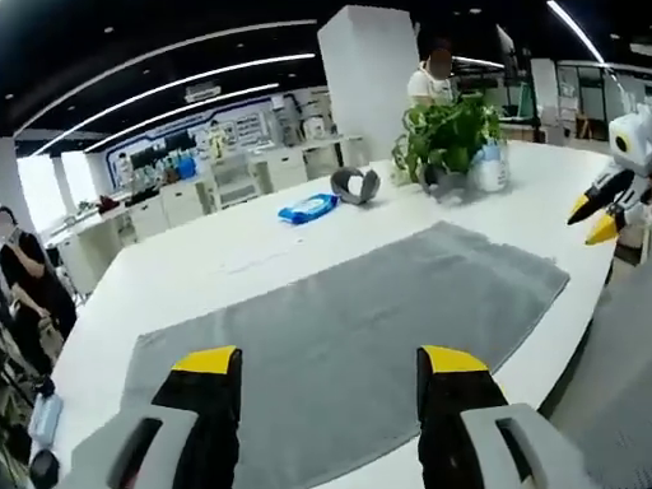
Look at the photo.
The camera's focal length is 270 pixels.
- Out of the spot at (378,126) and the spot at (436,296), which one is the farther away?
(a) the spot at (436,296) (b) the spot at (378,126)
- b
- Which of the spot at (467,316) and the spot at (448,116) is the camera farther from?
(a) the spot at (467,316) (b) the spot at (448,116)
- b
- How much farther from the viewer is the spot at (265,71) than the spot at (283,173)?
(a) 0.63 m (b) 2.40 m (c) 1.23 m
- b
- Range to the spot at (427,278)?
(a) 1.69 m (b) 0.42 m (c) 0.85 m (d) 0.21 m
- b
